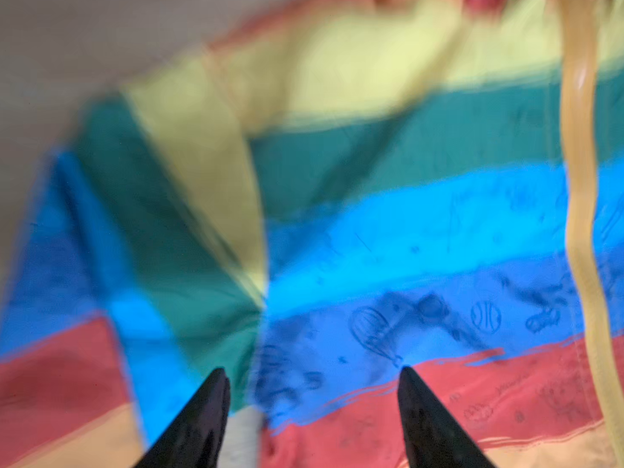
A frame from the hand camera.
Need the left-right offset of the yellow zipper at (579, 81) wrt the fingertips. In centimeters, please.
17.8 right

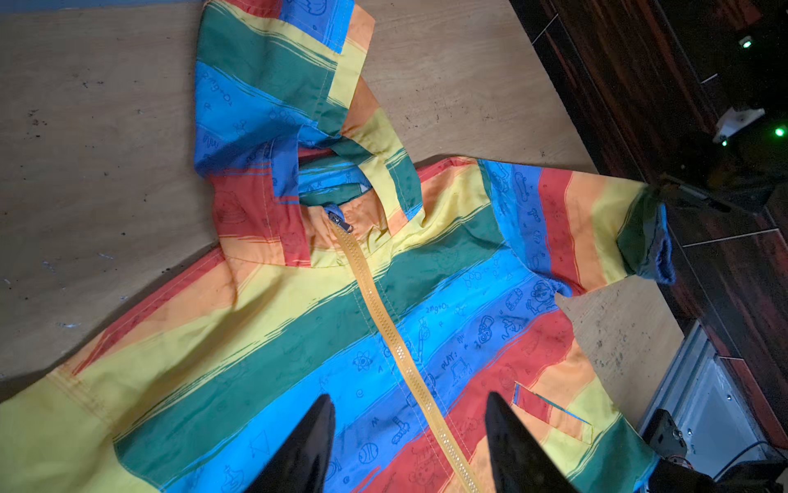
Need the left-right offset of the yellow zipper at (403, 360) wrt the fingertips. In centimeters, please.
0.3 right

